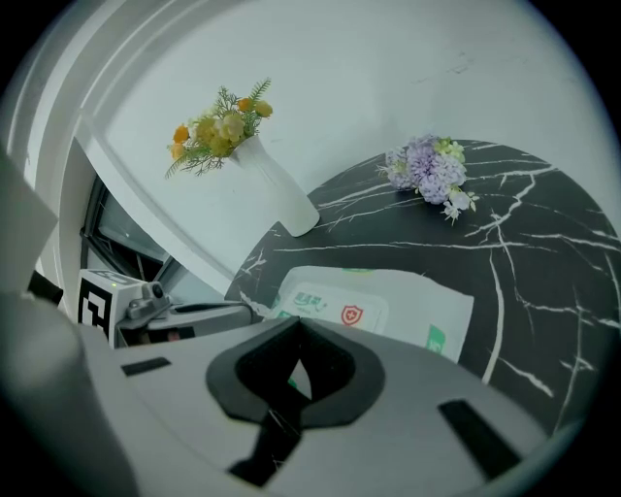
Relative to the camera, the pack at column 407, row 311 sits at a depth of 8.7 centimetres.
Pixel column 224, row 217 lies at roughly 54.8 centimetres from the camera.
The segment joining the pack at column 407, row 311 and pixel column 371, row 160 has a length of 51.5 centimetres.
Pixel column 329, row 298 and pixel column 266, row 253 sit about 31.6 centimetres from each other.
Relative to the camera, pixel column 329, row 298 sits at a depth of 12.5 centimetres.
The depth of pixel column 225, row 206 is 52.7 centimetres.
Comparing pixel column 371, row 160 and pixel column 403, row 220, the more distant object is pixel column 371, row 160.
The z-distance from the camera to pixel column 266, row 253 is 41.0 centimetres.
